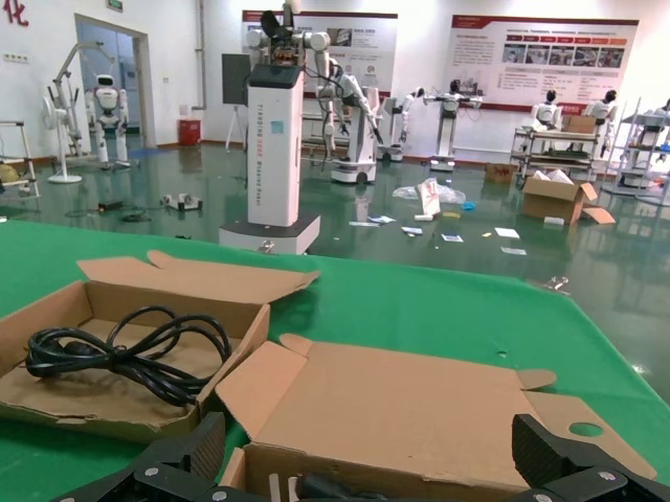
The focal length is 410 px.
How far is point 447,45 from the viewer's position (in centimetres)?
637.3

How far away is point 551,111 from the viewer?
18.696 feet

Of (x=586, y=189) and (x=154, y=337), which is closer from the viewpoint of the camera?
(x=154, y=337)

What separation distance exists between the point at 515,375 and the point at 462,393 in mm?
92

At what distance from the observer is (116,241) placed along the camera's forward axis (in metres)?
0.818

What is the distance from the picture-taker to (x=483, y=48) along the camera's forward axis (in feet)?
20.670

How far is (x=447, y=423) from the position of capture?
0.355 meters

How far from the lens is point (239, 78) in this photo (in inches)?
255.30

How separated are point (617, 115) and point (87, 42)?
7547 millimetres

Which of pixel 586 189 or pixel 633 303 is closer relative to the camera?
pixel 633 303

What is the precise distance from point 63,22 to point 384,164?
499.0 cm

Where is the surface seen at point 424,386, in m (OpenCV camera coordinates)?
(0.089, 0.136, 0.418)

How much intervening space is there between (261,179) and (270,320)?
7.139 ft

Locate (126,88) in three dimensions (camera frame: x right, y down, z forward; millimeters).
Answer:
(-3216, -2519, 6190)

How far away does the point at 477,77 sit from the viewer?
21.058 ft

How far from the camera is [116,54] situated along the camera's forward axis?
19.454 feet

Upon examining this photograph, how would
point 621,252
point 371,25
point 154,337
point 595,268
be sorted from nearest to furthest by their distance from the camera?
point 154,337 → point 595,268 → point 621,252 → point 371,25
